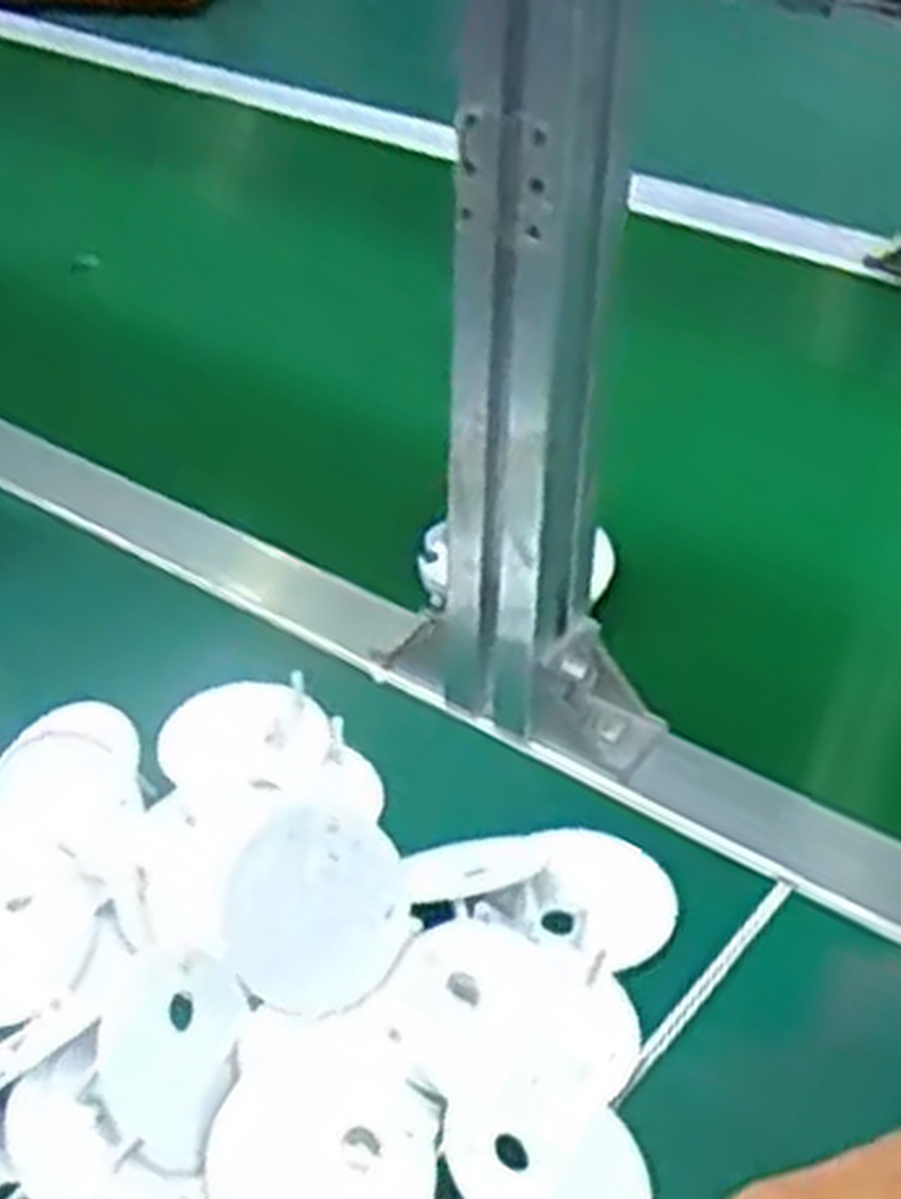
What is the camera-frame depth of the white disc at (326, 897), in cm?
49.7
